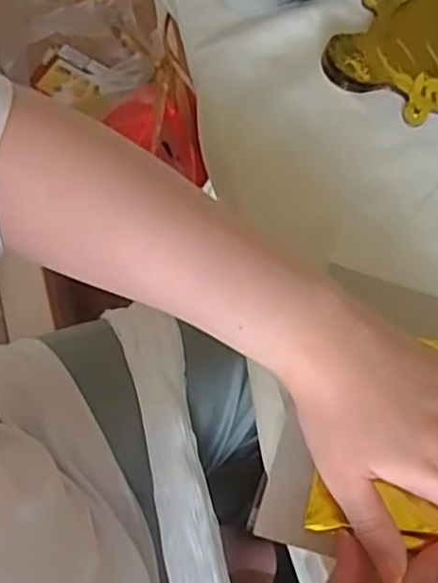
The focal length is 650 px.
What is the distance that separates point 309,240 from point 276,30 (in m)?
0.157

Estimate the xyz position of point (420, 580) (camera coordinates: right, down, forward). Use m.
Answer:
(0.100, 0.144, 0.299)

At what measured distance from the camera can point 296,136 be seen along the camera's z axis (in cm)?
42.8

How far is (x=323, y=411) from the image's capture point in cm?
31.4

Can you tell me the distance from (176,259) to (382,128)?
192 mm

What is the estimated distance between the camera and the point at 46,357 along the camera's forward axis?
0.580 metres

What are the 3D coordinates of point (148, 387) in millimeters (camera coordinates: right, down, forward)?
(-61, 87, 569)

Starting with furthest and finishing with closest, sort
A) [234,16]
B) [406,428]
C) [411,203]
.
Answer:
[234,16]
[411,203]
[406,428]

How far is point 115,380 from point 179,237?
0.915 feet

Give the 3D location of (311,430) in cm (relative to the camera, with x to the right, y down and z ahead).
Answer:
(4.7, 7.0, 31.5)

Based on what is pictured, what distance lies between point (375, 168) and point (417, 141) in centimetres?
3.7

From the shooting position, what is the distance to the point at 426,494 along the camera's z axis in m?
0.309

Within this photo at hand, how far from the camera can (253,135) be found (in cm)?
42.5

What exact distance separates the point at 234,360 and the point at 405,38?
303mm

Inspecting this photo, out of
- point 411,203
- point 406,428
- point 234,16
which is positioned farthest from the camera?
point 234,16

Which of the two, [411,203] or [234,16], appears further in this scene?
[234,16]

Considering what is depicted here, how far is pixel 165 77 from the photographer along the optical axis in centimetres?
59.6

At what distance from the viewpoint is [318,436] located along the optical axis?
0.314m

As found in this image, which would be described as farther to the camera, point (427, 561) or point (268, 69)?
point (268, 69)

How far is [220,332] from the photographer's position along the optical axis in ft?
1.077

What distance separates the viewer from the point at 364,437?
0.307 m

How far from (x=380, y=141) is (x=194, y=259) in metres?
0.178
